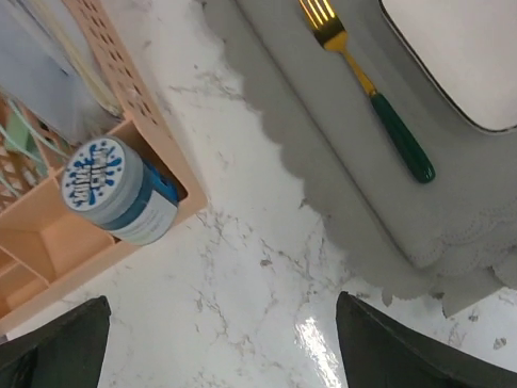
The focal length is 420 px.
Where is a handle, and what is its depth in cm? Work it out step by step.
Pixel: (417, 161)
Endpoints: (375, 93), (429, 182)
Size in the image = √((429 - 375)² + (182 - 93)²) = 104 px
Real size ≈ 8.4 cm
Distance = focal length × real size / size in the image = 420 × 8.4 / 104 = 33.9 cm
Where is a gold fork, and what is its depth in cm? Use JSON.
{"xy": [324, 21], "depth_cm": 34.4}
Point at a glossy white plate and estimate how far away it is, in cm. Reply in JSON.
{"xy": [488, 49], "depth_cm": 30.1}
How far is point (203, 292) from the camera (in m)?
0.383
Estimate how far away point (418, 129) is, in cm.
32.7
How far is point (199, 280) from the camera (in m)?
0.385
